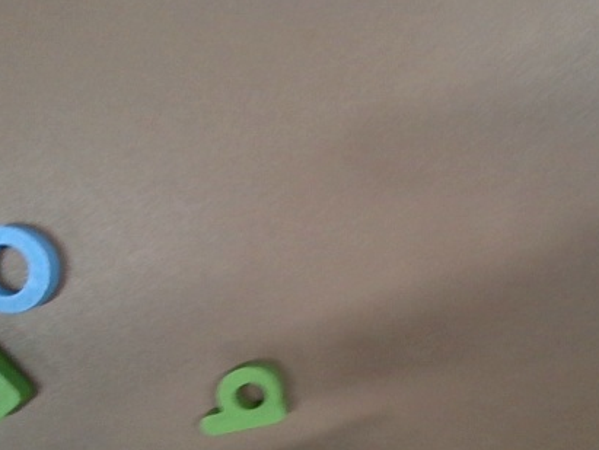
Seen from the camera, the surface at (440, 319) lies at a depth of twenty-one centimetres.
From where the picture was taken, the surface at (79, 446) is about twenty-three centimetres away.
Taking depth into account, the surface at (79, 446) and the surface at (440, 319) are fifteen centimetres apart.
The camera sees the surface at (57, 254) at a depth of twenty-two centimetres.
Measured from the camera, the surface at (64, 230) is twenty-two centimetres away.
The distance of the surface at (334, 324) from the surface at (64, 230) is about eleven centimetres.
